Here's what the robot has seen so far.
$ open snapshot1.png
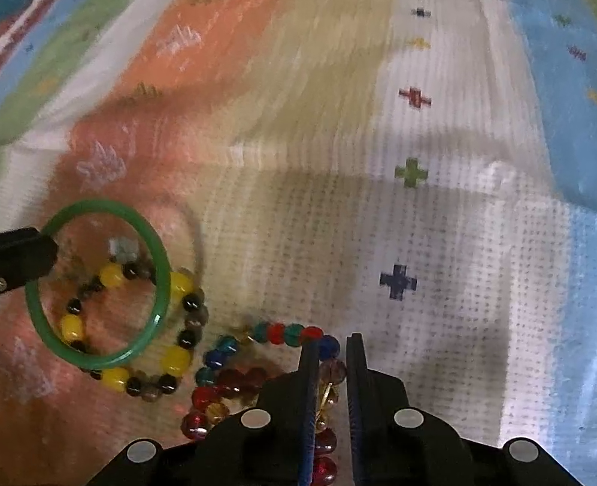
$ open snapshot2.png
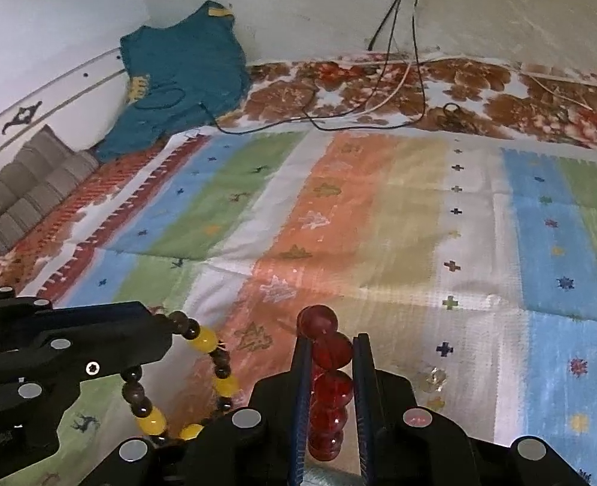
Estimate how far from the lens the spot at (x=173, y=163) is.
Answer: 74.3 cm
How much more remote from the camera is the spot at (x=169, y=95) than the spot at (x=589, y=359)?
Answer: 63.4 cm
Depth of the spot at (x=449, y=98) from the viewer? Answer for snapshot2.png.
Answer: 74.6 cm
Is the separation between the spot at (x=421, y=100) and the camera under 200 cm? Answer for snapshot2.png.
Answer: Yes
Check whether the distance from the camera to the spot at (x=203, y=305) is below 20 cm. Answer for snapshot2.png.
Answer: No
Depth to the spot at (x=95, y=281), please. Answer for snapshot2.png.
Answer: 49.4 cm
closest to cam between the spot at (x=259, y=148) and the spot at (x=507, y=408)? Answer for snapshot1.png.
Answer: The spot at (x=507, y=408)
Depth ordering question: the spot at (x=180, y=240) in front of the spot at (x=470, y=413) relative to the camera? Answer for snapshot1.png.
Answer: No
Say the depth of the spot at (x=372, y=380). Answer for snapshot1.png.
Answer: 8.8 cm
